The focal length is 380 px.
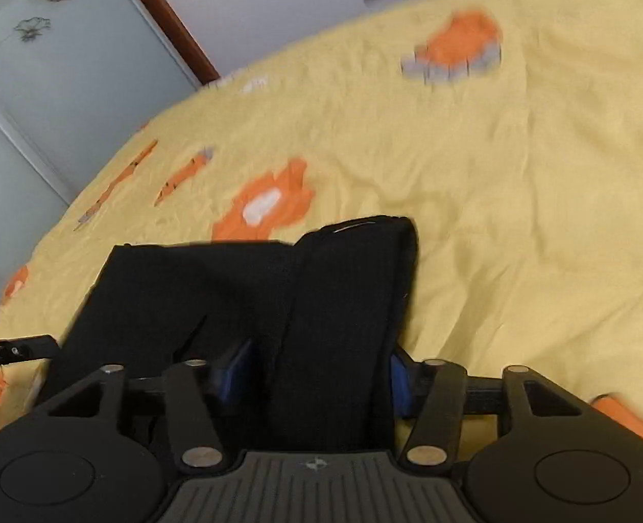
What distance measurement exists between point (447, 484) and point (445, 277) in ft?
0.422

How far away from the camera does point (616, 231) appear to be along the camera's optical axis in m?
0.134

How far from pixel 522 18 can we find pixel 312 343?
0.414 metres

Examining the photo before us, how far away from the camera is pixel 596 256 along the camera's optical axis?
0.134 meters

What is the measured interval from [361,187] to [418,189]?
42 millimetres

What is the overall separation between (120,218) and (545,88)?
0.519 meters

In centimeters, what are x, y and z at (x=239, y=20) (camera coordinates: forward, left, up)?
(123.4, 31.2, 92.2)

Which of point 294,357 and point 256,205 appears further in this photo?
point 256,205

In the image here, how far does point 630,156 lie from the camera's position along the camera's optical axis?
0.493 feet

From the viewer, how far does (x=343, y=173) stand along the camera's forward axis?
0.269m

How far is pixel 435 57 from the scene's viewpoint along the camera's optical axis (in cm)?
33.3

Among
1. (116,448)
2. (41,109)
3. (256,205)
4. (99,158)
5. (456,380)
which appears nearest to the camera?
(116,448)

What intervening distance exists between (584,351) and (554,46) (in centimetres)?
28.2

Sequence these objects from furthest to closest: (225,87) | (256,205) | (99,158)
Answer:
(99,158) → (225,87) → (256,205)

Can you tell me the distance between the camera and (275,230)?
0.263m

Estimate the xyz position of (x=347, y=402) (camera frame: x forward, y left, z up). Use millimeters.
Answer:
(122, -9, -47)

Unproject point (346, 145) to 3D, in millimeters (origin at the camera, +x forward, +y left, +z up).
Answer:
(295, -20, 92)

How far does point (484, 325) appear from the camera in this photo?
0.141 m

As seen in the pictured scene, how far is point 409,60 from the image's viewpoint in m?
0.359

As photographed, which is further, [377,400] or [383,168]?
[383,168]

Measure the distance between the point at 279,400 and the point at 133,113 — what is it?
132.9 centimetres

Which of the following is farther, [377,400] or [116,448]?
[377,400]

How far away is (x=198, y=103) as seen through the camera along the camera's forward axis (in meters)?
0.743
